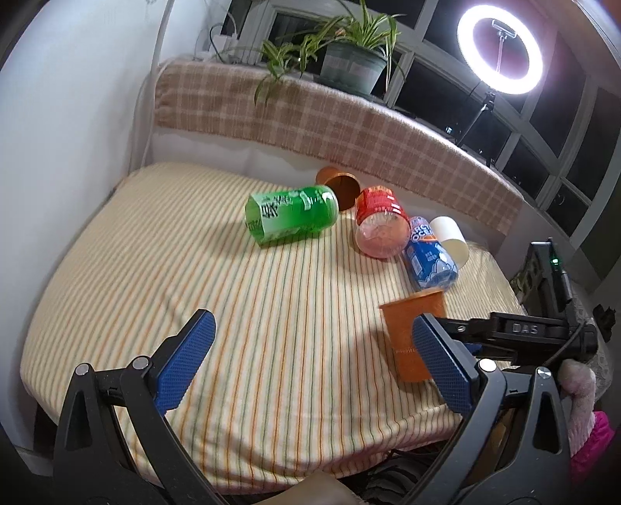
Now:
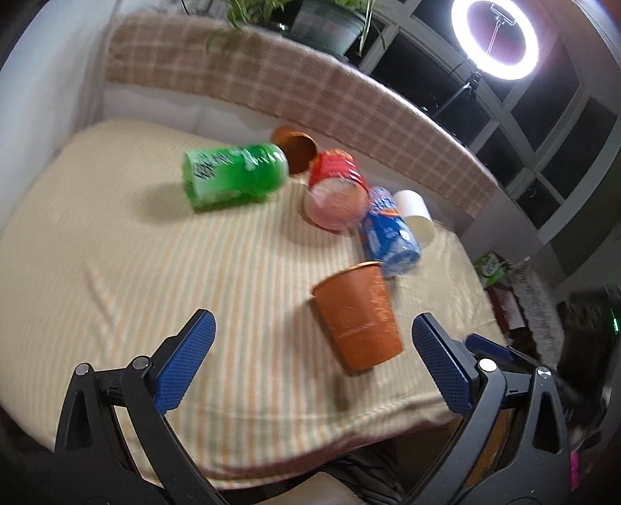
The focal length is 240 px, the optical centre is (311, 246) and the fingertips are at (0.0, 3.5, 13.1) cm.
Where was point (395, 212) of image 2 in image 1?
[433, 238]
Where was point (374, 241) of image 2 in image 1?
[417, 265]
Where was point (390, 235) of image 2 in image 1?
[430, 258]
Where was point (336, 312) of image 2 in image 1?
[396, 332]
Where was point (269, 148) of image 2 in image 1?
[321, 189]
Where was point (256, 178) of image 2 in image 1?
[312, 216]
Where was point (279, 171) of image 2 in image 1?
[331, 209]
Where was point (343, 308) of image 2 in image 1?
[403, 329]
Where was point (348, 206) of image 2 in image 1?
[392, 236]
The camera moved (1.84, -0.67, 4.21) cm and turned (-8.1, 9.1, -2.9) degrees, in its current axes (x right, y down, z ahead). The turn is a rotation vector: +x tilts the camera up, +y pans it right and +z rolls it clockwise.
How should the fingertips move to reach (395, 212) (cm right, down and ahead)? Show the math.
In image 1: (433, 238)
Lens distortion: small
Corrected for the turn = (433, 238) rotated by (8.1, -9.1, 2.9) degrees = (390, 210)
Disparity in x = 390 - 395 = -5 px, too small to triangulate
Depth by eye ≈ 31.3 cm
Right of the camera ≈ 11.6 cm
Down from the camera ≈ -4.6 cm
Offset = (right, down, depth) - fingertips = (11.6, -4.6, 31.3) - (0.0, 3.5, 13.1) = (11.6, -8.1, 18.2) cm
Between the fingers? no
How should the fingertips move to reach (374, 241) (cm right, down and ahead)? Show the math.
In image 1: (417, 265)
Lens distortion: small
Corrected for the turn = (417, 265) rotated by (8.1, -9.1, 2.9) degrees = (374, 235)
Disparity in y = 235 - 241 = -6 px, too small to triangulate
Depth by eye ≈ 30.1 cm
Right of the camera ≈ 8.2 cm
Down from the camera ≈ -0.6 cm
Offset = (right, down, depth) - fingertips = (8.2, -0.6, 30.1) - (0.0, 3.5, 13.1) = (8.2, -4.1, 17.0) cm
Between the fingers? no
